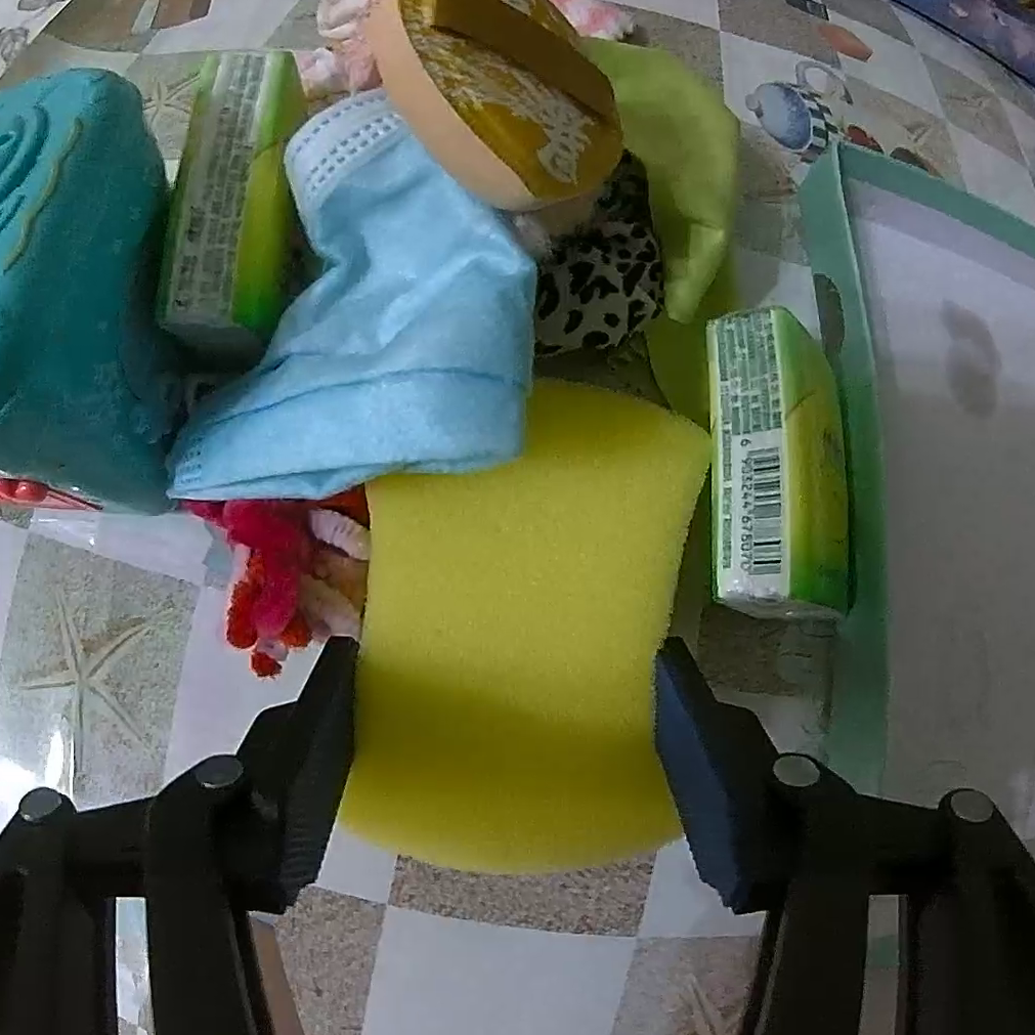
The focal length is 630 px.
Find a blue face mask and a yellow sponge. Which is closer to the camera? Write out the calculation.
Blue face mask: pixel (401, 330), depth ≈ 9.7 cm
Yellow sponge: pixel (525, 526), depth ≈ 11.7 cm
Comparison: 9.7 < 11.7
Closer: blue face mask
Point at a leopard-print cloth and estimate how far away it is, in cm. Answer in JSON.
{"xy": [594, 289], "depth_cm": 13.7}
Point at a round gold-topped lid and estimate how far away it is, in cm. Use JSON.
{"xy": [505, 84], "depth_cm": 8.0}
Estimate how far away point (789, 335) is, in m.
0.12
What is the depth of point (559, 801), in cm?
10.4
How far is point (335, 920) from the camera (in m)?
0.12
